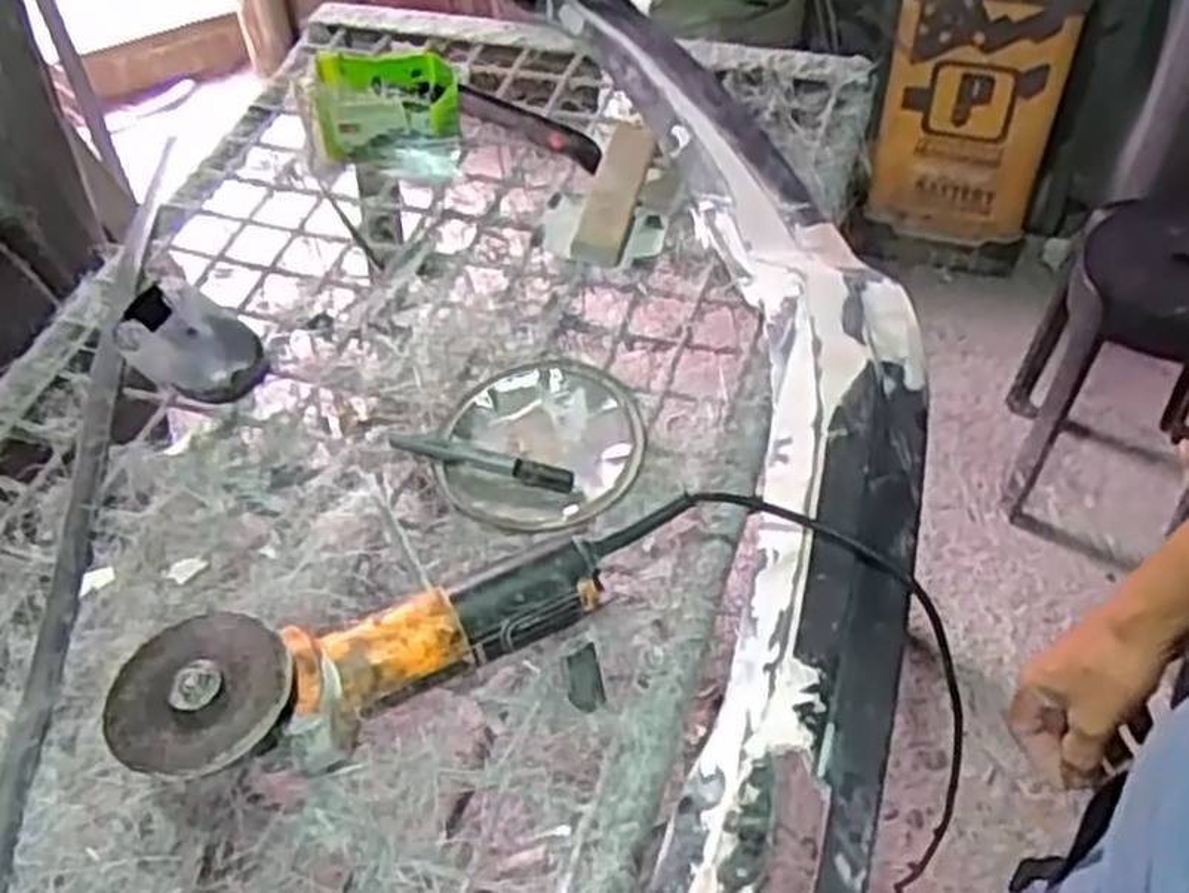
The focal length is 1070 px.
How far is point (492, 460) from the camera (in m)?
0.775
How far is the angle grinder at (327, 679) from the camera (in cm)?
65.1
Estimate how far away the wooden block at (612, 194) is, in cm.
96.5
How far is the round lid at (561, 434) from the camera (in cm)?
79.3
